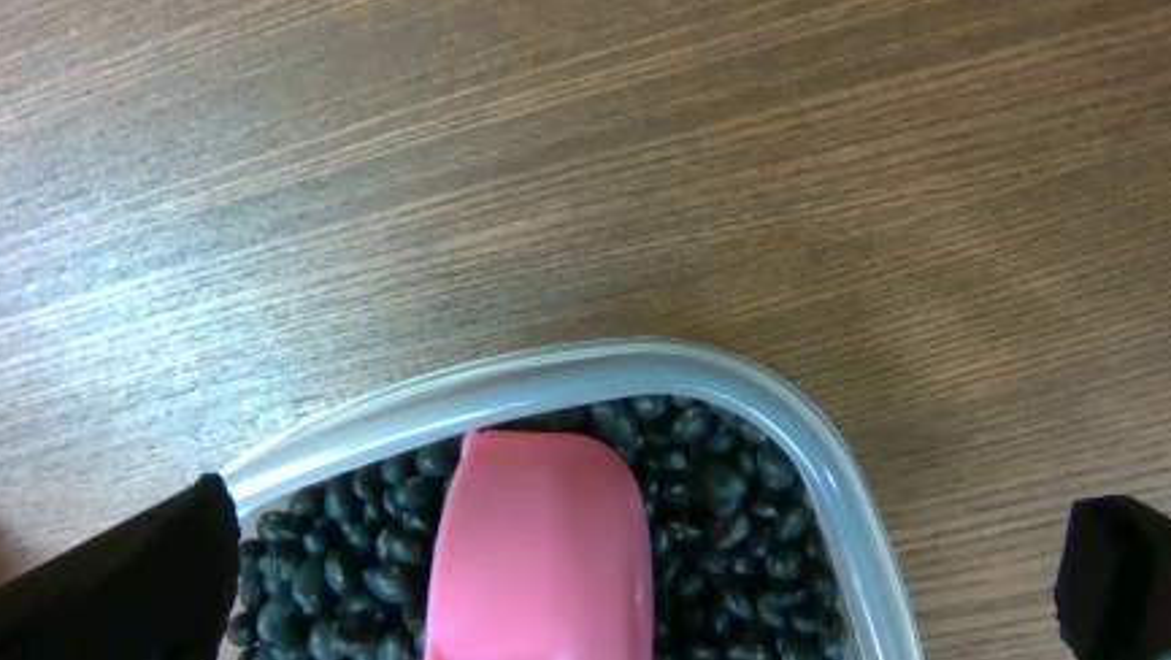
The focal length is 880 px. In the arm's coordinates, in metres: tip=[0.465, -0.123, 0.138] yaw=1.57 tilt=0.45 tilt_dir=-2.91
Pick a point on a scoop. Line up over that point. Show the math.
Scoop: at (539, 553)
Where the gripper would land: (705, 395)
Gap right in the picture ≈ -0.031 m
Gap up in the picture ≈ -0.030 m
Picture right, in the arm's axes = (cos(yaw), sin(yaw)) = (cos(1.57), sin(1.57)) = (0.001, 1.000)
Picture up, in the arm's axes = (-sin(yaw), cos(yaw)) = (-1.000, 0.001)
Move = gap right × picture right + gap up × picture up = -0.031 × (0.001, 1.000) + (-0.030) × (-1.000, 0.001) = (0.030, -0.031) m
Target = tip + move = (0.465, -0.123) + (0.030, -0.031) = (0.495, -0.154) m
Length of the move = √(0.030² + (-0.031)²) = 0.043 m
Lined up to begin with (within 0.02 m)? 0.043 ≥ 0.02, so no
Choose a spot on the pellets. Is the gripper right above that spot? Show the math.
Pellets: at (739, 545)
Where the gripper would land: (705, 395)
Gap right in the picture ≈ 0.007 m
Gap up in the picture ≈ -0.042 m
Picture right, in the arm's axes = (cos(yaw), sin(yaw)) = (cos(1.57), sin(1.57)) = (0.001, 1.000)
Picture up, in the arm's axes = (-sin(yaw), cos(yaw)) = (-1.000, 0.001)
Move = gap right × picture right + gap up × picture up = 0.007 × (0.001, 1.000) + (-0.042) × (-1.000, 0.001) = (0.042, 0.007) m
Target = tip + move = (0.465, -0.123) + (0.042, 0.007) = (0.507, -0.116) m
Length of the move = √(0.042² + 0.007²) = 0.043 m
Lined up (within 0.02 m)? 0.043 ≥ 0.02, so no
